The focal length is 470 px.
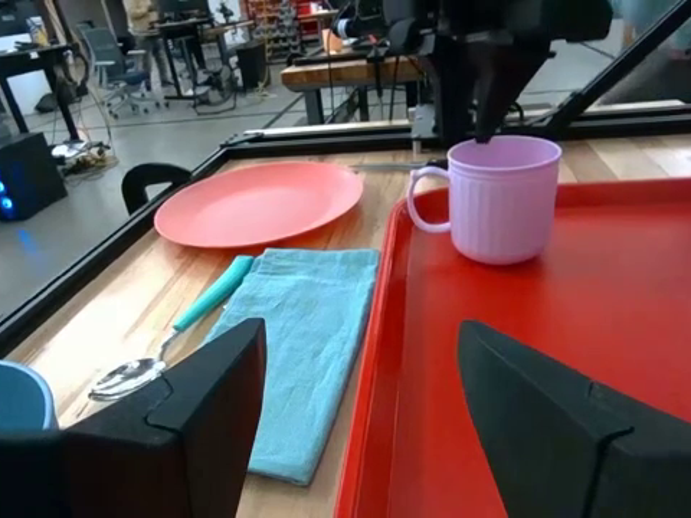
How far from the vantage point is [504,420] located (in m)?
0.09

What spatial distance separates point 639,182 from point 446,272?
23.3cm

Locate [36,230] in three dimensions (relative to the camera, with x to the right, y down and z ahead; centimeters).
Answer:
(-199.1, -18.1, 290.6)

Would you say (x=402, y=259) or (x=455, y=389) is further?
(x=402, y=259)

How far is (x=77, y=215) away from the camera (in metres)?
3.05

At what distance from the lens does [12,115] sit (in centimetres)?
342.1

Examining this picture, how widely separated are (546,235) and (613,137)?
0.38 meters

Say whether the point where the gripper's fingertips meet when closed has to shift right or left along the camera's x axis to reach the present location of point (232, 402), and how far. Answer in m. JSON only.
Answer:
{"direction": "left", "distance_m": 0.025}

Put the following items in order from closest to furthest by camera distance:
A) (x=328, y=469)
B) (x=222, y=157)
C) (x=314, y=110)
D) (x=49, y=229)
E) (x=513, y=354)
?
1. (x=513, y=354)
2. (x=328, y=469)
3. (x=222, y=157)
4. (x=314, y=110)
5. (x=49, y=229)

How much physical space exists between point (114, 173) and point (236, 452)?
4157 mm

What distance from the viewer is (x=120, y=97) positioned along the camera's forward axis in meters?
4.98

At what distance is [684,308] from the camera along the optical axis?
332 mm

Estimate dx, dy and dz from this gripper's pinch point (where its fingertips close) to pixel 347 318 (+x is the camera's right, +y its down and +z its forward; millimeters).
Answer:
(-4, 25, 244)

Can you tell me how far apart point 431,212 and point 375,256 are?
0.375 ft

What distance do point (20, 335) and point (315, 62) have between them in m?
1.75

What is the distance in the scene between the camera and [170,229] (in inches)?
20.68

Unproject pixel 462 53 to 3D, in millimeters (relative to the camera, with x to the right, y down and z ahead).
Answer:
(103, -180, 412)

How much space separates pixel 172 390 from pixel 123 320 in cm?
36.0

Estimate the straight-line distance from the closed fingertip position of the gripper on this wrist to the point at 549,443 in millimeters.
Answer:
46

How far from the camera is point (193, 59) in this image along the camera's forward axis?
5.01 meters

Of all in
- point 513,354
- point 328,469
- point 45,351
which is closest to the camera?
point 513,354

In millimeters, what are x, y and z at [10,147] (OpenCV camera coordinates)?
(-2240, -747, 3008)

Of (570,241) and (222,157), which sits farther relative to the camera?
(222,157)

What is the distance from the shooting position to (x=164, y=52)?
4.97 meters

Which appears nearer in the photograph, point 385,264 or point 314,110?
point 385,264

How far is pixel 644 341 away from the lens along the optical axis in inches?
12.12

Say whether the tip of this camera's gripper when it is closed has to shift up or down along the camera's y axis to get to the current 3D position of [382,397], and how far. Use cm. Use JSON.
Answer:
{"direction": "down", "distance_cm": 6.3}
